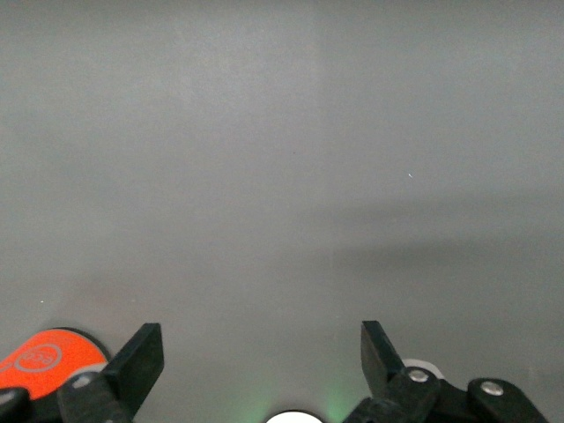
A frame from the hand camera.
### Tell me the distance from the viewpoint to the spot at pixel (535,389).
roughly 24.6 in

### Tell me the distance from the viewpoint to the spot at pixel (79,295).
roughly 25.5 in

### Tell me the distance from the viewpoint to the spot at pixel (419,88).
roughly 20.2 in

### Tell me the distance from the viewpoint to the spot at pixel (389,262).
roughly 23.0 in

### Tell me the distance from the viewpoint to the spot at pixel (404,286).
roughly 23.4 in

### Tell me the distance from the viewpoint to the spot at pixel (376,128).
roughly 20.9 in

